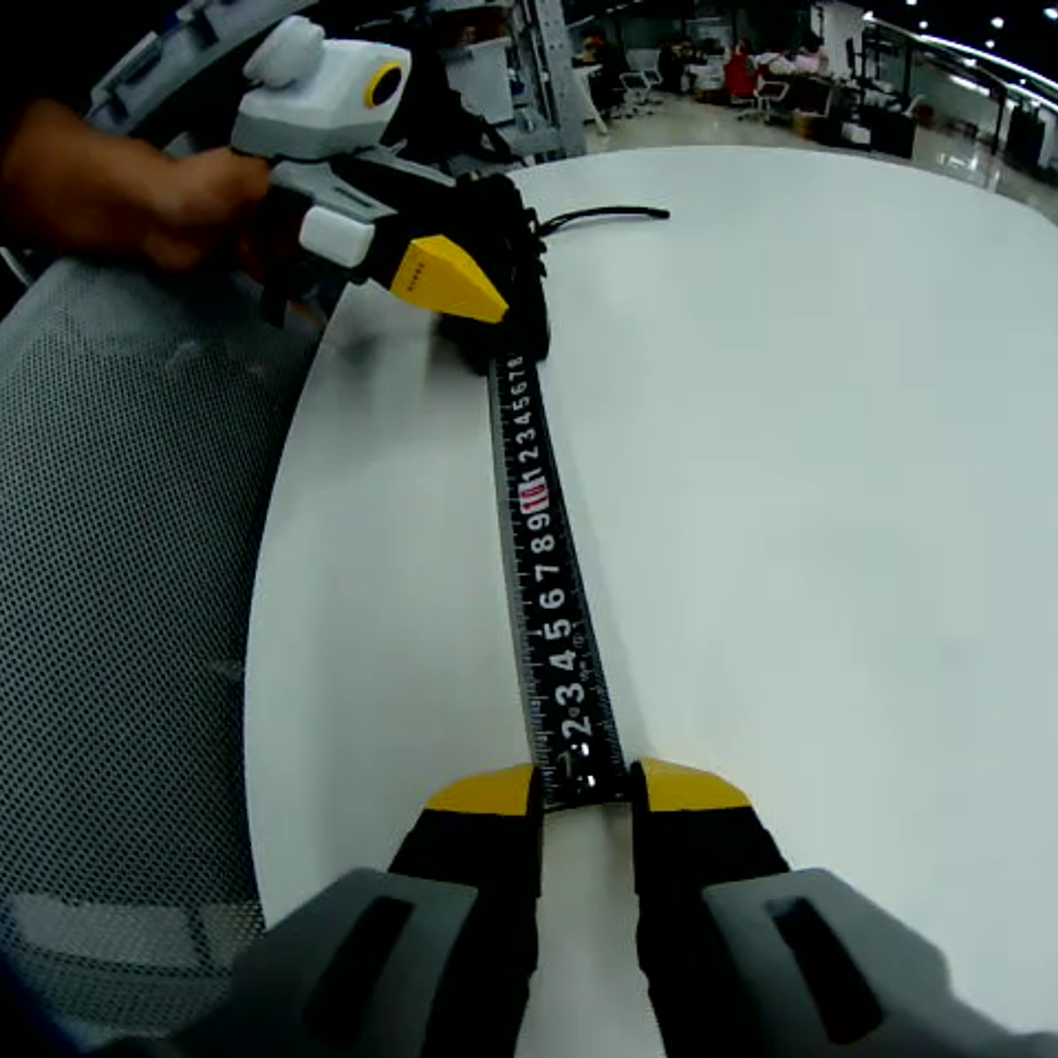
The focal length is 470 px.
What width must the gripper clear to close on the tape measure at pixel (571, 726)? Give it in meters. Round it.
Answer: Somewhere near 0.02 m.
